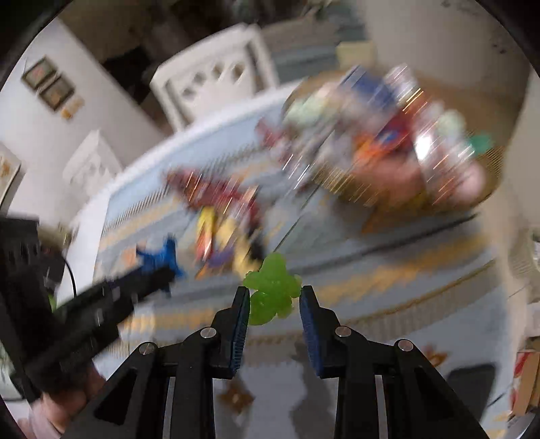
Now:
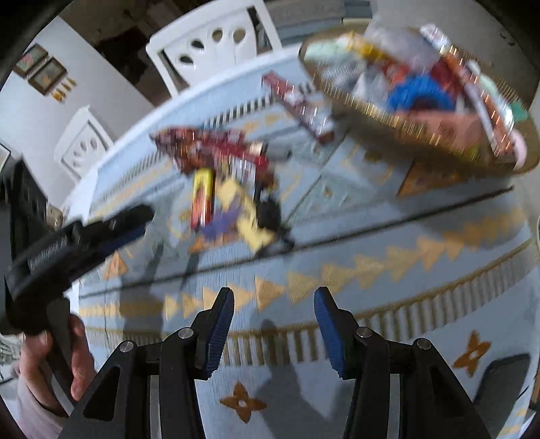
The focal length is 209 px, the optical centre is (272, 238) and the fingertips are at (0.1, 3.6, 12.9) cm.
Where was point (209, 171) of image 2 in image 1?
[211, 213]
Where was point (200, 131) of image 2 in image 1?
[205, 176]
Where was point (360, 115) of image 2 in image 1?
[326, 173]
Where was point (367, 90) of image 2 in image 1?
[333, 147]
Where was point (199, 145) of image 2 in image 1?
[204, 188]
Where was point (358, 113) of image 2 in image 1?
[324, 171]
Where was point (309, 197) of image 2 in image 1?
[290, 234]
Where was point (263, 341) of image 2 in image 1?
[251, 348]
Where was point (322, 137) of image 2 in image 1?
[299, 188]
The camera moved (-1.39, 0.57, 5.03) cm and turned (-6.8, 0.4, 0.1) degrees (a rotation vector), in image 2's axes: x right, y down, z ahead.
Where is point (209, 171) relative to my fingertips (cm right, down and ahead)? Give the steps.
Same point in image 1: (211, 213)
Lens distortion: too large to triangulate
Depth ≈ 22.0 cm
Right of the camera ≈ -7.2 cm
Down from the camera ≈ -7.6 cm
Offset = (right, down, depth) - fingertips = (-7.2, -7.6, 22.0) - (0.1, 3.6, 12.9) = (-7.3, -11.2, 9.1) cm
Between the fingers? no
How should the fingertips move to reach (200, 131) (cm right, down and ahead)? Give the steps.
Same point in image 1: (205, 176)
Lens distortion: too large to triangulate
Depth ≈ 23.0 cm
Right of the camera ≈ -9.2 cm
Down from the camera ≈ -13.6 cm
Offset = (right, down, depth) - fingertips = (-9.2, -13.6, 23.0) - (0.1, 3.6, 12.9) = (-9.3, -17.2, 10.1) cm
Between the fingers? no
